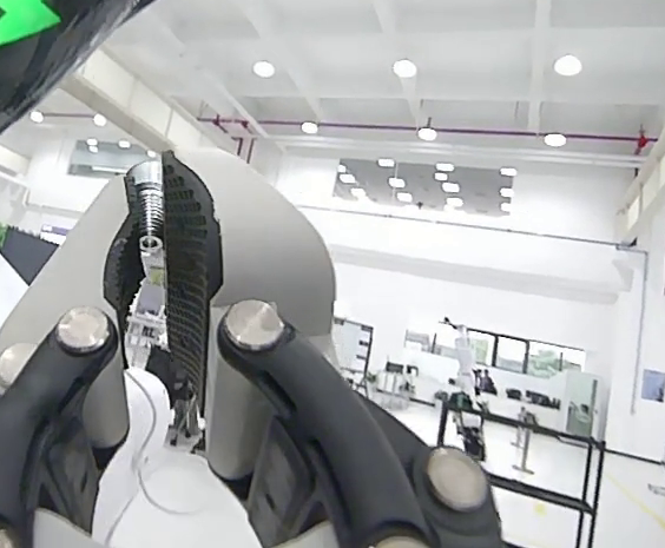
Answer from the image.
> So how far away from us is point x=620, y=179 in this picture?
7.75 m.
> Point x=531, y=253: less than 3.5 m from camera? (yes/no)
No.
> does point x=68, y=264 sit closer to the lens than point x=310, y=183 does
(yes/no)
Yes.
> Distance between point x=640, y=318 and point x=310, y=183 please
4.24 m.
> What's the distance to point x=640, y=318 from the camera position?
7.40 m.
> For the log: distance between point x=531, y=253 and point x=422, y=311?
1.51 m.
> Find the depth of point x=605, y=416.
7.41 m.
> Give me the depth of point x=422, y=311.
7.63 m.
